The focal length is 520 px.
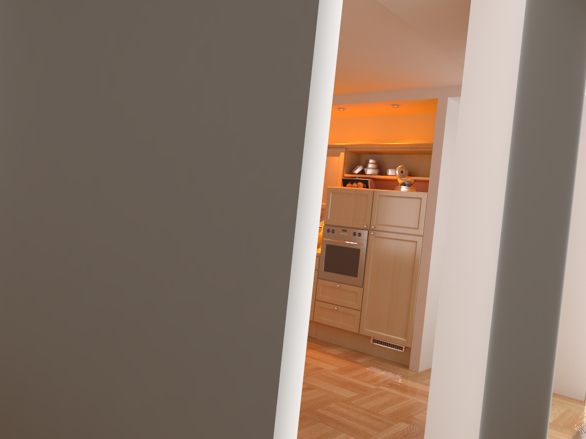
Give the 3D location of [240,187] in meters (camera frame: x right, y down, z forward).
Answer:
(-0.15, -0.09, 1.48)

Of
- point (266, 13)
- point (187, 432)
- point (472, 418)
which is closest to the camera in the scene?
point (266, 13)

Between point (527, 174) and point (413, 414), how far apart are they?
2104mm

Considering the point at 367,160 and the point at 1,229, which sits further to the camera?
the point at 367,160

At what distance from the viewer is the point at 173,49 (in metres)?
1.72

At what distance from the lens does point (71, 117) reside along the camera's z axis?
215 cm

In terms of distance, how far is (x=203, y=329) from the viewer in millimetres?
1544

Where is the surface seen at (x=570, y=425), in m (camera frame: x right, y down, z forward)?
(2.08, 1.55, 3.88)

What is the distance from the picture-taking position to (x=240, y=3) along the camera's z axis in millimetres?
1521

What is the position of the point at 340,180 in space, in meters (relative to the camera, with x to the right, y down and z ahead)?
(0.55, -0.44, 5.91)

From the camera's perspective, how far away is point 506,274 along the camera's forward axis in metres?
2.37

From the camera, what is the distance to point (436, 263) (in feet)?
16.3

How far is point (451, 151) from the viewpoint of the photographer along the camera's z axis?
5017mm

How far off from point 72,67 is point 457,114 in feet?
12.6

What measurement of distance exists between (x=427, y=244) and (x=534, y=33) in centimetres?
275

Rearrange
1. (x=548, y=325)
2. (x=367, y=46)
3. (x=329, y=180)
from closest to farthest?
(x=548, y=325) → (x=367, y=46) → (x=329, y=180)

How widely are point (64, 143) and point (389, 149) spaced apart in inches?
156

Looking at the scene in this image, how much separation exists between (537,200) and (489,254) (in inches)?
22.4

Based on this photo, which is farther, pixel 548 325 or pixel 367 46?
pixel 367 46

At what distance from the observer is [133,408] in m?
1.75

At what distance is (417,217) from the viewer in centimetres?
499

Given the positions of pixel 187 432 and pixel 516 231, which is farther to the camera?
pixel 516 231

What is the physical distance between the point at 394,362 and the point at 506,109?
3.42 metres
